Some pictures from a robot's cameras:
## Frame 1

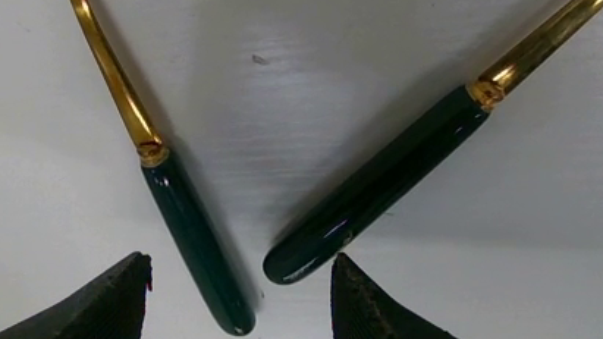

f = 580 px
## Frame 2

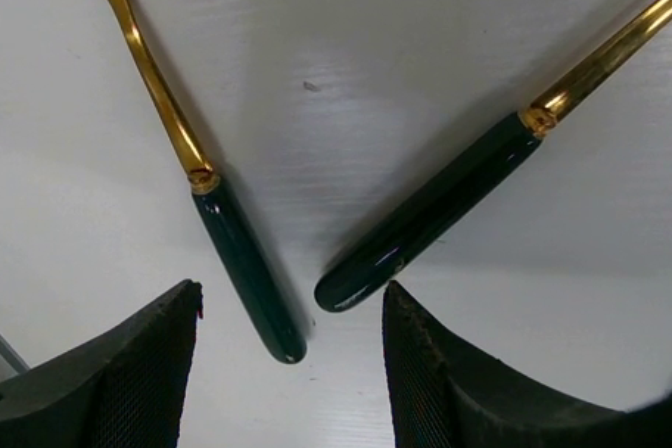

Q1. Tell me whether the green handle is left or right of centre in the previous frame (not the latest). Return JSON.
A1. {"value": "right"}

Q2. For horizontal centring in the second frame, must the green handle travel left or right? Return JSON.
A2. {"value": "left"}

